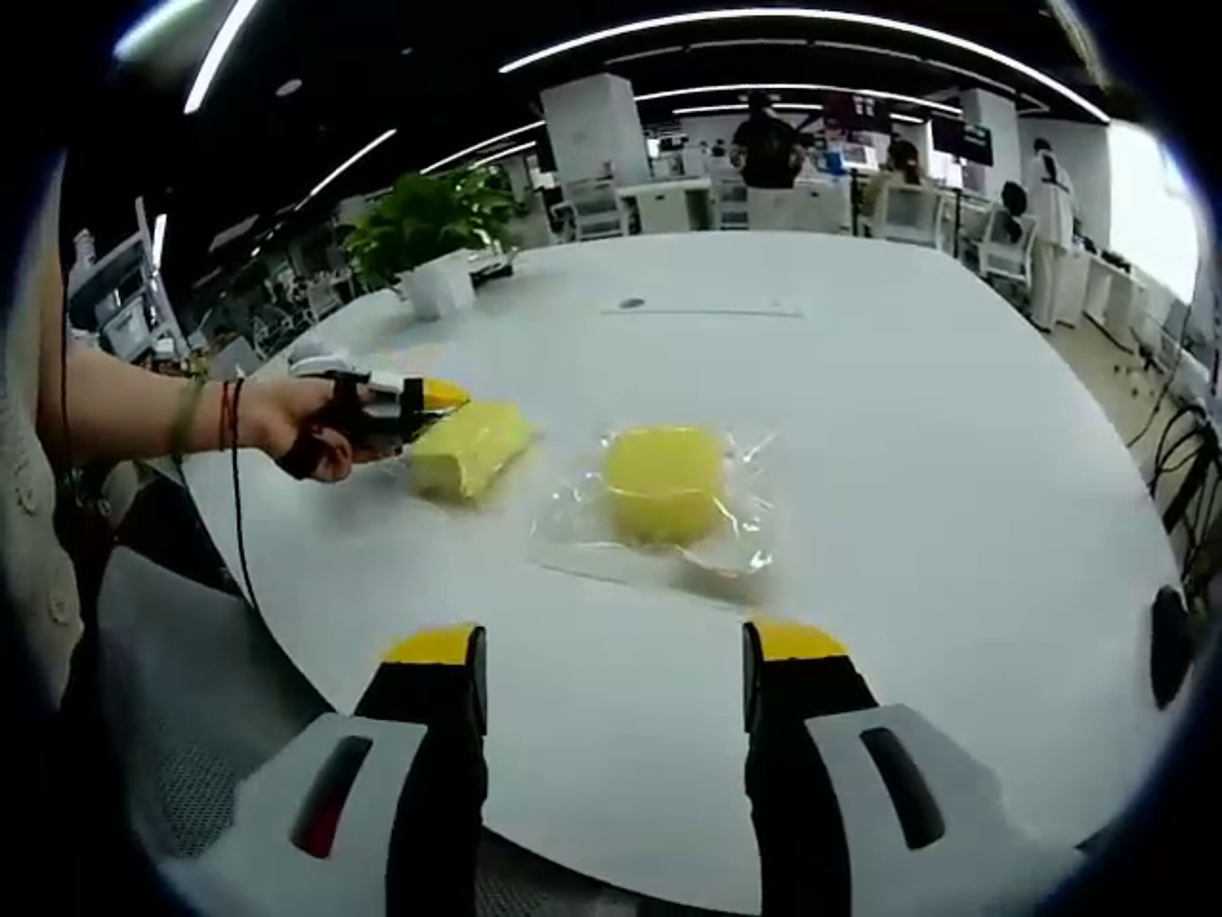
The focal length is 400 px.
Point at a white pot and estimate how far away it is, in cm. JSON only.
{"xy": [440, 291], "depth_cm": 73.4}
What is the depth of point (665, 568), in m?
0.233
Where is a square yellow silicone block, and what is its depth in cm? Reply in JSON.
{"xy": [464, 449], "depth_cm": 30.0}
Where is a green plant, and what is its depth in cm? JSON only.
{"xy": [430, 218], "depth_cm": 63.0}
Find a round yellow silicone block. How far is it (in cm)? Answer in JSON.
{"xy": [659, 469], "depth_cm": 24.4}
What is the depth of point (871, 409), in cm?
30.0
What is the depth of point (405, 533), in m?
0.298
